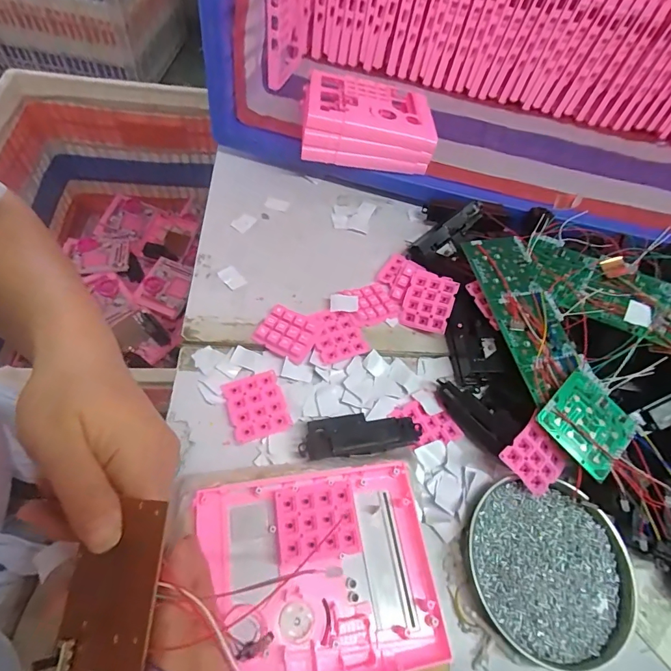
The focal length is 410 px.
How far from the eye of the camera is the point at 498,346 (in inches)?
15.81

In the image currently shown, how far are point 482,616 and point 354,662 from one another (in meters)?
0.112

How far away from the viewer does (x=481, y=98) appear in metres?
0.674

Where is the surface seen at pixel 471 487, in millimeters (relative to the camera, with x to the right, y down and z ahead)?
(120, 134, 360)

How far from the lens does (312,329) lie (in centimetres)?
40.4

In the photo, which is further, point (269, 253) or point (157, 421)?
point (269, 253)

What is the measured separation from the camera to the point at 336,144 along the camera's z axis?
1.625ft

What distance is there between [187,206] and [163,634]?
1.336m

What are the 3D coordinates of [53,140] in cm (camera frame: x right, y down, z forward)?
(-77.1, -53.3, 111.5)

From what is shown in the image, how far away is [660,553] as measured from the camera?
34.2 centimetres

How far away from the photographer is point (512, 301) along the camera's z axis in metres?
0.410

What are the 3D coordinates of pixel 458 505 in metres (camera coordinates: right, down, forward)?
(0.106, 0.147, 0.352)

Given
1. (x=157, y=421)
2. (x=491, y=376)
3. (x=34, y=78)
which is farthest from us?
(x=34, y=78)

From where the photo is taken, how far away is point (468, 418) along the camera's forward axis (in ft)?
1.272

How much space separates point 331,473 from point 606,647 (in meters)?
0.244

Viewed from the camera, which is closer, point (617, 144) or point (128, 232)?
point (617, 144)

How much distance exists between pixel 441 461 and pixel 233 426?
191mm

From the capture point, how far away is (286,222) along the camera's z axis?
0.504 m

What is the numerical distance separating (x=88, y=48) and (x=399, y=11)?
1.487 m

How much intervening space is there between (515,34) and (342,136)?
1.119 feet

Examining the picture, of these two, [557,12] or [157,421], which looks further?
[557,12]

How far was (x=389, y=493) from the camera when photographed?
328 mm

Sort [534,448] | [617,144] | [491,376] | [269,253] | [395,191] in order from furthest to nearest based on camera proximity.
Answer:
1. [617,144]
2. [395,191]
3. [269,253]
4. [491,376]
5. [534,448]
